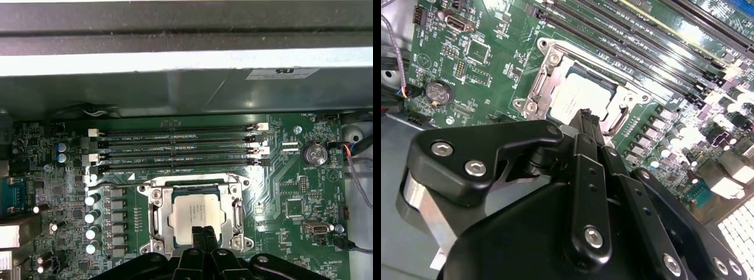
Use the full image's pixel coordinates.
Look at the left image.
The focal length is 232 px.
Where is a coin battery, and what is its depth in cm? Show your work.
Location: (316, 155)
Endpoints: (302, 155), (327, 155)
Apparent span = 327 − 302 = 25 px
True span ≈ 2.3 cm
Distance from the camera = focal length × true span ÷ apparent span = 232 × 2.3 ÷ 25 = 21.3 cm
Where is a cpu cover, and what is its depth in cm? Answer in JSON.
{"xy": [196, 186], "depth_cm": 20.6}
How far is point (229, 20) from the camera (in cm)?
6.0
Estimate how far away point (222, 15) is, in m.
0.060
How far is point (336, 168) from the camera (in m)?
0.217
